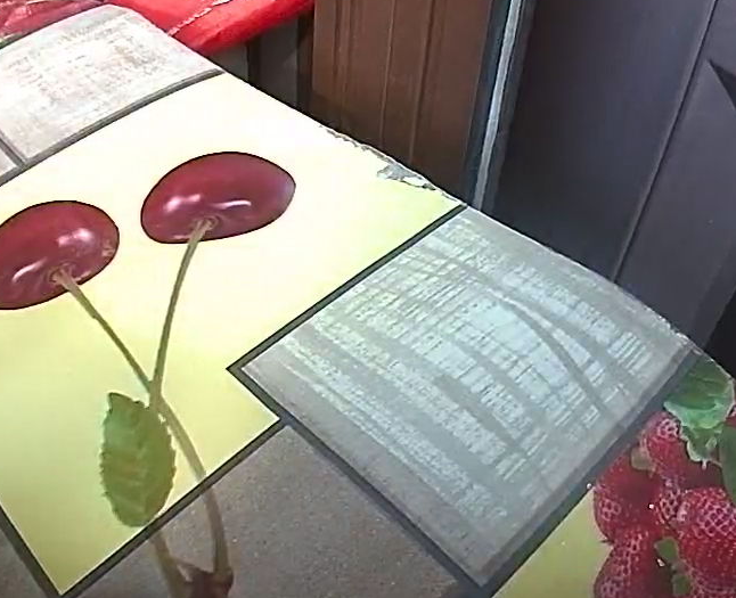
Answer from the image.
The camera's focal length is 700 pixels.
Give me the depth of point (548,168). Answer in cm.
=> 43.5 cm.
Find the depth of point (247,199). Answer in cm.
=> 17.3 cm.
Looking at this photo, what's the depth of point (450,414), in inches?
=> 5.1 in.
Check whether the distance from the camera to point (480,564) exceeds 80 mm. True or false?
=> True.
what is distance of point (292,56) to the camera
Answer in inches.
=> 22.5 in.
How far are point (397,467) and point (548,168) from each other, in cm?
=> 35.1 cm.
